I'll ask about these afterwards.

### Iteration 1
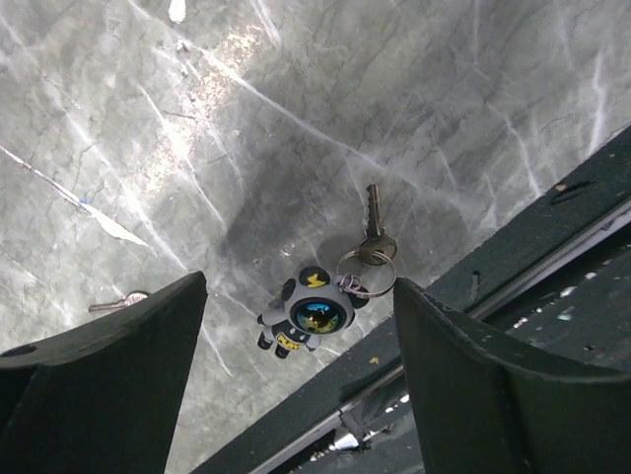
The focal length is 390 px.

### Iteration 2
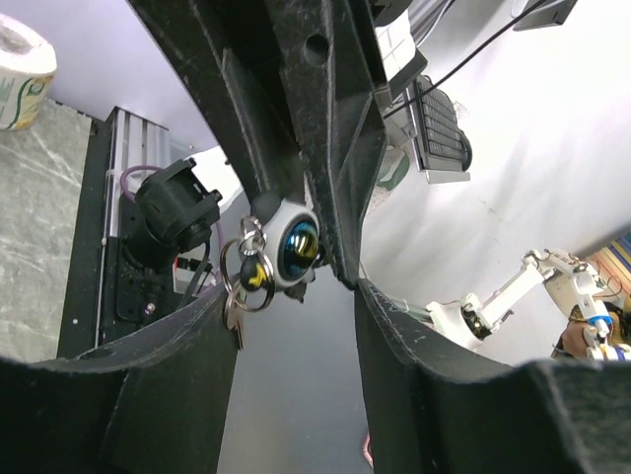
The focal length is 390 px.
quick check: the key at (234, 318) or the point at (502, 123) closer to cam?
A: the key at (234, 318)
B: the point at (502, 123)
A: the key at (234, 318)
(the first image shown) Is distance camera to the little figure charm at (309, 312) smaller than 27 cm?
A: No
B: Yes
B: Yes
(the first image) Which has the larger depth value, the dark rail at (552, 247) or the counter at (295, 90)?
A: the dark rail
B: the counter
A: the dark rail
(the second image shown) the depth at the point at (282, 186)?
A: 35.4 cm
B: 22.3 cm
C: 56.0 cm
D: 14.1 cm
D: 14.1 cm
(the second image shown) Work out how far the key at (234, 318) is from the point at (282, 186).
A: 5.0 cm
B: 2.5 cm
A: 5.0 cm
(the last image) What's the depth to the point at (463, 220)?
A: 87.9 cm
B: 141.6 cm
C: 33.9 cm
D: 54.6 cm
B: 141.6 cm
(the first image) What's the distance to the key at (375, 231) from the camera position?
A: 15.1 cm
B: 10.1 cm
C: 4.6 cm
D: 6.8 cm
A: 15.1 cm
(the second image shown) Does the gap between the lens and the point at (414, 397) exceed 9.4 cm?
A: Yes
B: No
B: No
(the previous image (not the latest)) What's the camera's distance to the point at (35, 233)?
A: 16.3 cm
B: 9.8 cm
A: 16.3 cm
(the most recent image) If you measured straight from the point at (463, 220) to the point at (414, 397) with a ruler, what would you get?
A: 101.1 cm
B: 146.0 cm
B: 146.0 cm
